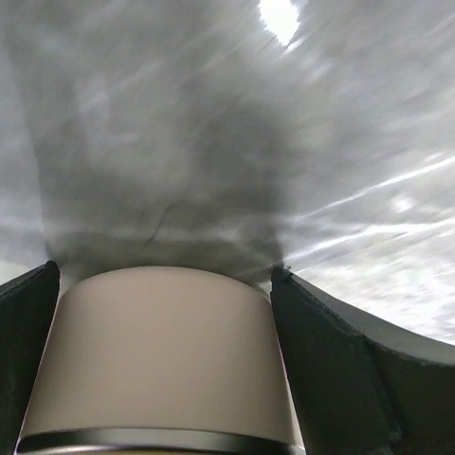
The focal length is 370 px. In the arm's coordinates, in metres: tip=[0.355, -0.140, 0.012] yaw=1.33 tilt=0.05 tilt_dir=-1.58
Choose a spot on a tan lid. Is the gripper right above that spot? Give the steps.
Tan lid: pixel (162, 352)
Going straight down, the gripper lands at: (164, 269)
Error right in the image ≈ 0.003 m
Error up in the image ≈ 0.021 m, after correcting for the viewing angle (in raw pixels, the point is below the landing spot)
Image right, in the arm's axes = (cos(yaw), sin(yaw)) = (cos(1.33), sin(1.33)) = (0.238, 0.971)
Image up, in the arm's axes = (-sin(yaw), cos(yaw)) = (-0.971, 0.238)
Move = error right · image right + error up · image up = 0.003 · (0.238, 0.971) + 0.021 · (-0.971, 0.238) = (-0.020, 0.008) m
Goal = tip + move = (0.355, -0.140) + (-0.020, 0.008) = (0.335, -0.132) m
Distance to move = √((-0.020)² + 0.008²) = 0.022 m
Lined up (within 0.02 m)? 0.022 ≥ 0.02, so no
